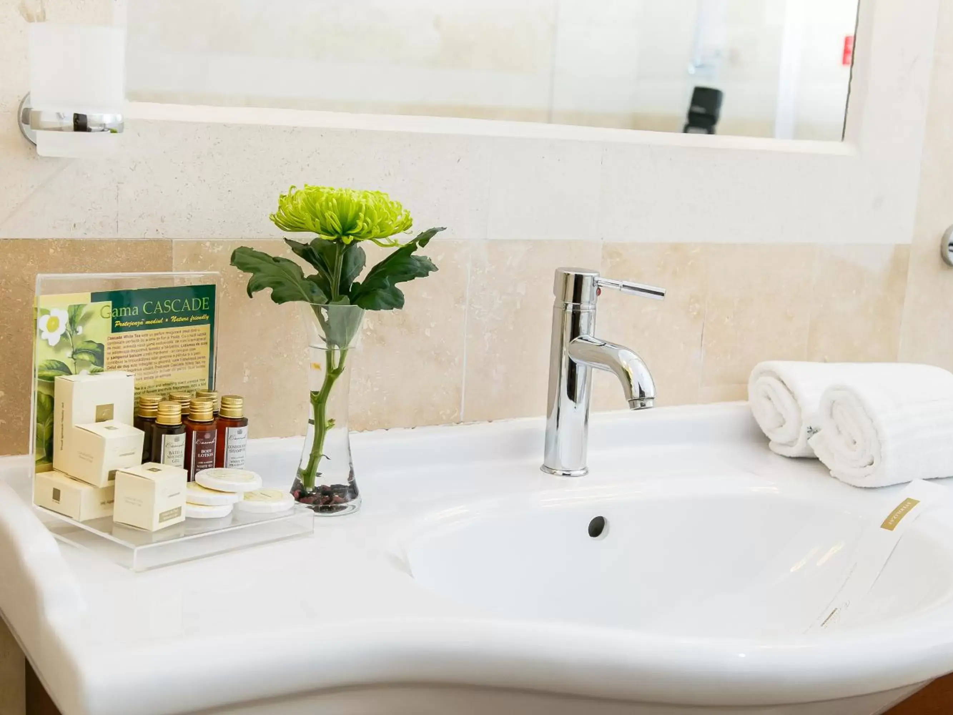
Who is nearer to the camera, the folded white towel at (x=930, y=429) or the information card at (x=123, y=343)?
the information card
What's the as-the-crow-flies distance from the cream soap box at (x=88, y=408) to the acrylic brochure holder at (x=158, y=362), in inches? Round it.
3 inches
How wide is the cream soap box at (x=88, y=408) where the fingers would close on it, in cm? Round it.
6 centimetres
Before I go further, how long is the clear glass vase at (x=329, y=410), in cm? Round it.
15 centimetres
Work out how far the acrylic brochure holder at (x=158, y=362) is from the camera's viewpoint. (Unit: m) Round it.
1.16 metres
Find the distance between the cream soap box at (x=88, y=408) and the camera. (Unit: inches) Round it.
44 inches
